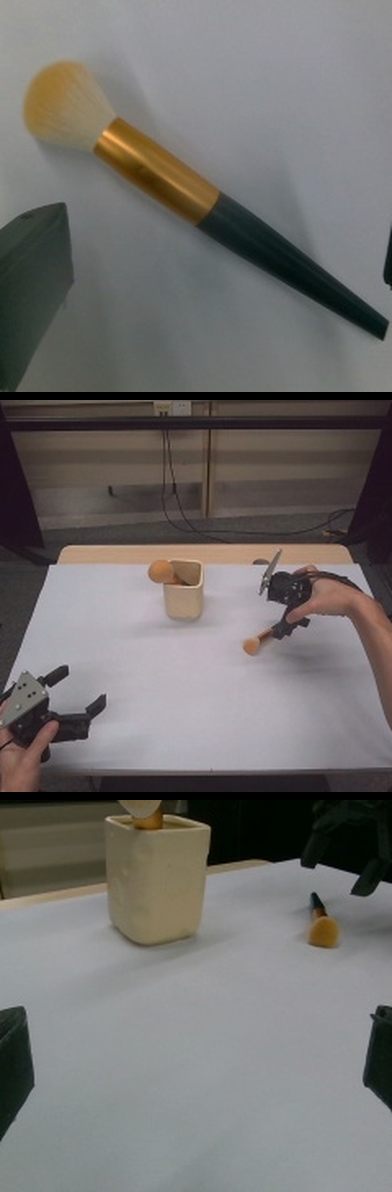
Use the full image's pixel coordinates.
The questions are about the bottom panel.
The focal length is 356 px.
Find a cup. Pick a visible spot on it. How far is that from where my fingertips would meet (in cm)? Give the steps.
Where the fingertips would meet: pixel (192, 1019), depth ≈ 11.4 cm
Cup: pixel (157, 877), depth ≈ 31.3 cm
Forward = object depth - fingertip depth = 31.3 - 11.4 = 19.9 cm
Right of the fingertips ≈ -1.4 cm
Down from the fingertips ≈ -11.2 cm
Total distance = √(forward² + right² + down²) = √(19.9² + (-1.4)² + (-11.2)²) = 22.9 cm
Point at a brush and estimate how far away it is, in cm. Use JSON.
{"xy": [322, 926], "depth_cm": 37.0}
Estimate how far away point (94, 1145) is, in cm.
17.6
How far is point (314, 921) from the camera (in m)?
0.409
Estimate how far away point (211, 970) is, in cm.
32.4
